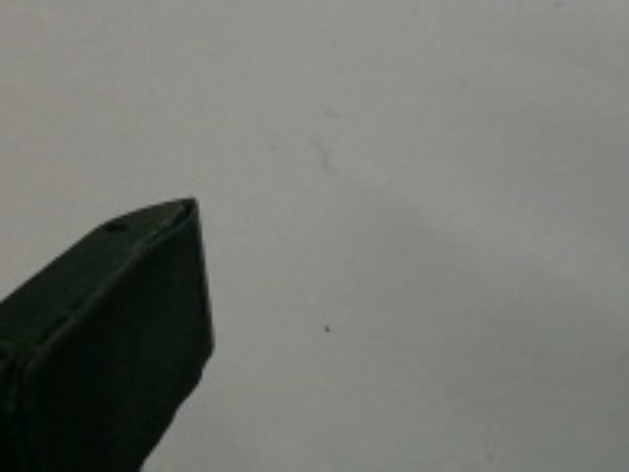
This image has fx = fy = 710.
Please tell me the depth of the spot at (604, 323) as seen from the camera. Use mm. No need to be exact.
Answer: 123
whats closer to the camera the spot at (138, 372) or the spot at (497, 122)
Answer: spot at (138, 372)
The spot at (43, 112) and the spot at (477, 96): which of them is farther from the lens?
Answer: spot at (43, 112)
